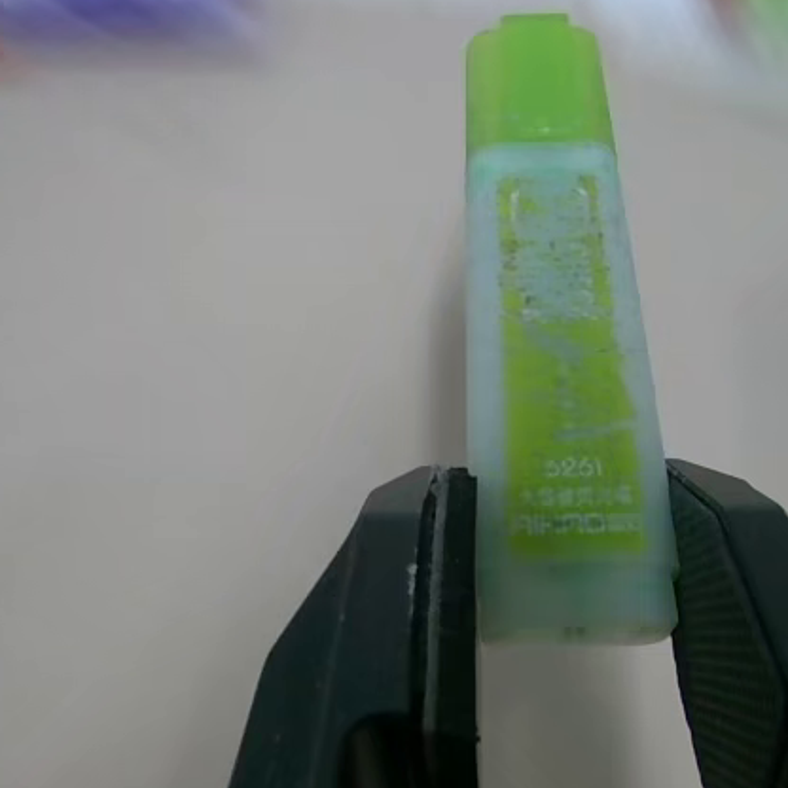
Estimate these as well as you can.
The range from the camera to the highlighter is 10cm.
